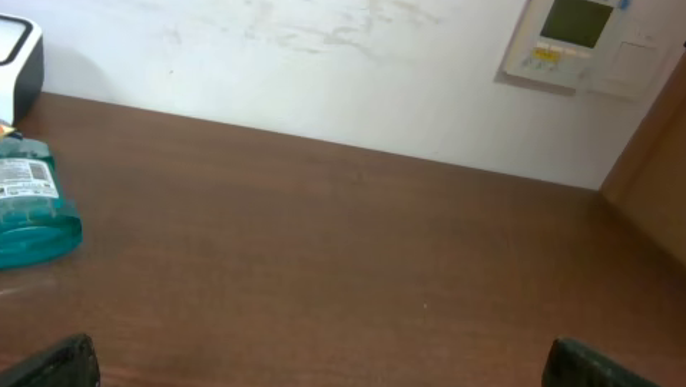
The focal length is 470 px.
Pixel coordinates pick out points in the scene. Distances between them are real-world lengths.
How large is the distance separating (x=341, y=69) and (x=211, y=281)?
35.4 centimetres

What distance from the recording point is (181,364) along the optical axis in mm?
281

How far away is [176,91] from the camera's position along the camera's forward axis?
0.58m

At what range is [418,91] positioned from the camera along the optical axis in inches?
24.90

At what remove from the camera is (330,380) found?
0.30 meters

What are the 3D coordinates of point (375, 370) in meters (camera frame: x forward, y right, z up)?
(0.319, 0.022, -0.121)

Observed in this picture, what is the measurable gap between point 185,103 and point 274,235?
27.3 cm

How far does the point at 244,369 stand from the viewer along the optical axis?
0.29 meters

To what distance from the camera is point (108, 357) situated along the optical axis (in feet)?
0.89

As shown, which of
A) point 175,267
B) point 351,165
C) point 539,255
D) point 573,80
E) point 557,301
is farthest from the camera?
point 573,80

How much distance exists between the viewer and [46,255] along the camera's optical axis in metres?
0.32

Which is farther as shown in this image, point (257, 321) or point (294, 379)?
point (257, 321)

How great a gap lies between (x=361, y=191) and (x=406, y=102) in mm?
167

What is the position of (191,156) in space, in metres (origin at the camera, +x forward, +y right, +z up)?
(0.509, -0.169, 0.041)

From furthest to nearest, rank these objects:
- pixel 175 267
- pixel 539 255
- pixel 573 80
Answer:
1. pixel 573 80
2. pixel 539 255
3. pixel 175 267

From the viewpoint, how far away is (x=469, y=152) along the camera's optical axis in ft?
2.27

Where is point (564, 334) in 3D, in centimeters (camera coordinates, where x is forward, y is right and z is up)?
(41.0, 19.1, -12.2)

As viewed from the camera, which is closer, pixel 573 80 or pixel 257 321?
pixel 257 321

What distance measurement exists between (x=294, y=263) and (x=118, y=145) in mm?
249

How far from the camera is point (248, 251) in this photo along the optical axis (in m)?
0.39

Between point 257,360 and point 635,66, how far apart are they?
2.130 feet

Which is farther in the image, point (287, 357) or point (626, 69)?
point (626, 69)

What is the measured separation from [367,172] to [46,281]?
0.38m
